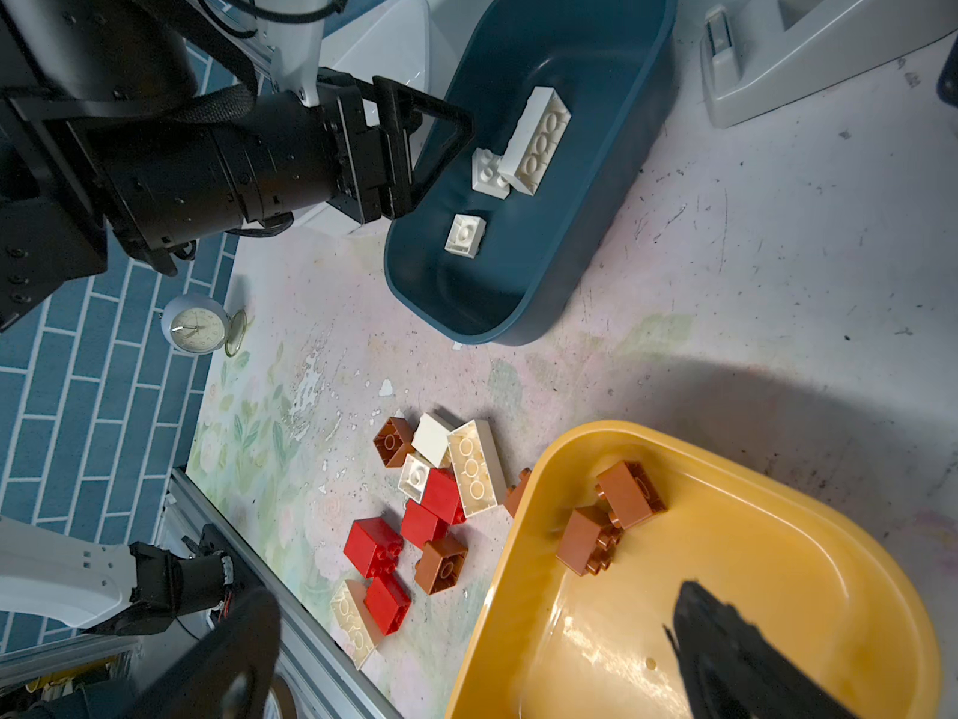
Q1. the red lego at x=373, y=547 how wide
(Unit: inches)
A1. 2.0

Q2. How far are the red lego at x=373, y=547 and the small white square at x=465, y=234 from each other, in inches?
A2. 10.8

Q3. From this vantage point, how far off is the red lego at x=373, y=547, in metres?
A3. 0.358

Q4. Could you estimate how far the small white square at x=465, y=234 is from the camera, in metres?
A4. 0.365

